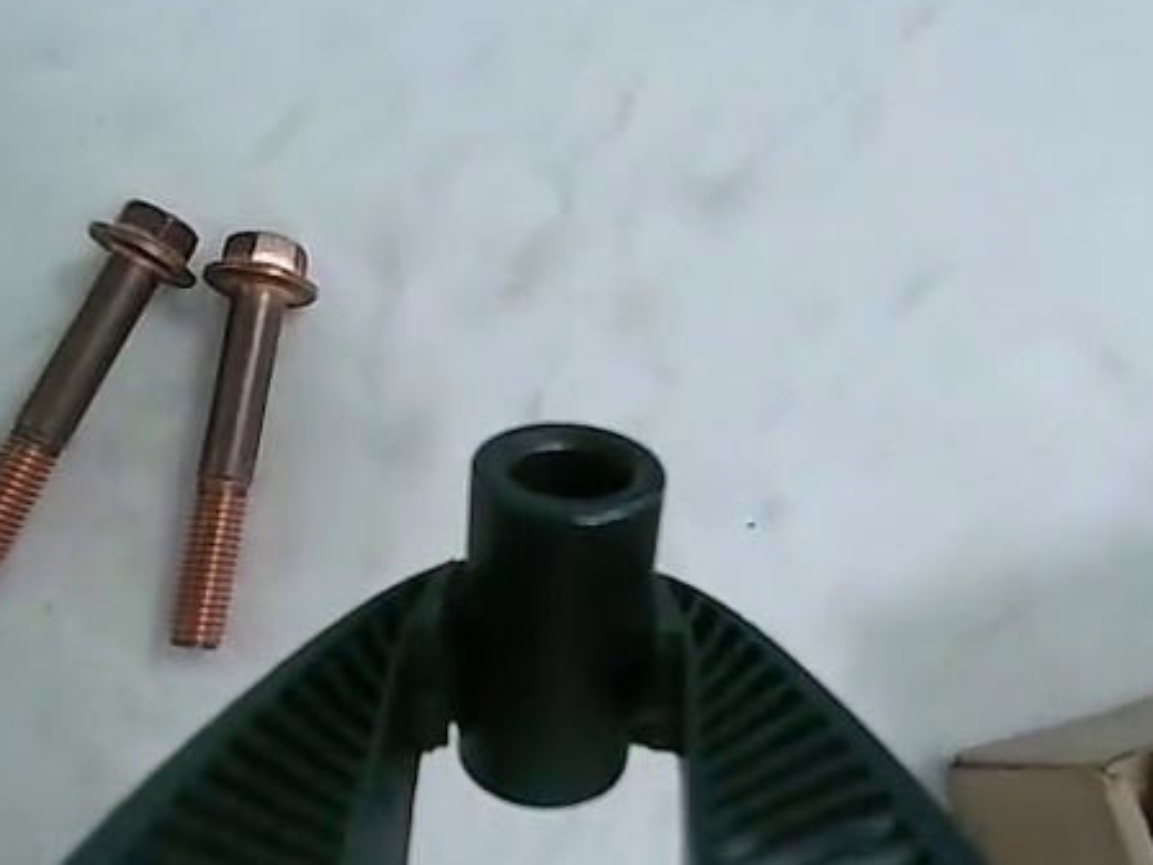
At its longest, the black sleeve measures roughly 1.6 inches.
The breadth of the black sleeve is about 0.9 inches.
In camera coordinates, the bolt has a depth of 7.9 inches.
